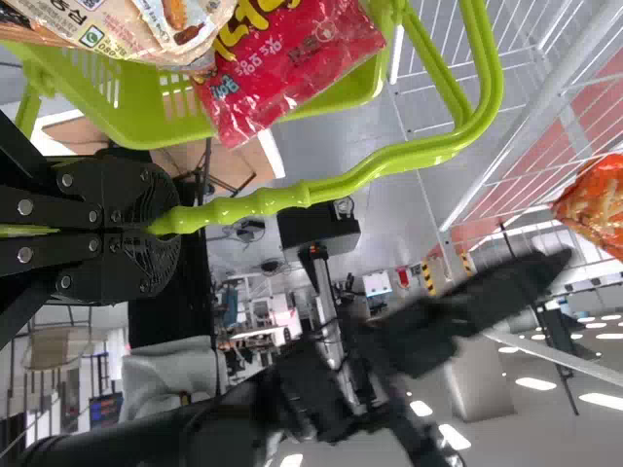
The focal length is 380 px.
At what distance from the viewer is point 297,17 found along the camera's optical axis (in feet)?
0.887

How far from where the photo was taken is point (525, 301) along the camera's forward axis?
302 mm

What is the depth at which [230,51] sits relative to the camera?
28.8 cm

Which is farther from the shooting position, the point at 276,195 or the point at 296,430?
the point at 296,430

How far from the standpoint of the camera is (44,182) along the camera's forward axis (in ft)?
0.405

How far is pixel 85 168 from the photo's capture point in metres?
0.138

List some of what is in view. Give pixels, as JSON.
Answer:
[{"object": "tan bag", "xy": [127, 30]}]

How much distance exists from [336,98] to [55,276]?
0.298 m

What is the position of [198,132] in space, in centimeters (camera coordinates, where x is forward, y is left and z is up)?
(37.7, 11.1, 9.6)

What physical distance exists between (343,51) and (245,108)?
87 mm

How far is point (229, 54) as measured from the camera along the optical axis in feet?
0.949

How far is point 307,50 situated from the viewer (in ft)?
0.919

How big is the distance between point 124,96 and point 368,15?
23.8 cm

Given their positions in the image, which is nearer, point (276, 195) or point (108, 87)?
point (276, 195)

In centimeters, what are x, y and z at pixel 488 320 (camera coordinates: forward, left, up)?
(29.7, -13.9, -7.1)

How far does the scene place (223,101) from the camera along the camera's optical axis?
304 millimetres

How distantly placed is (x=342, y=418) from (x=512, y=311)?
0.164 metres
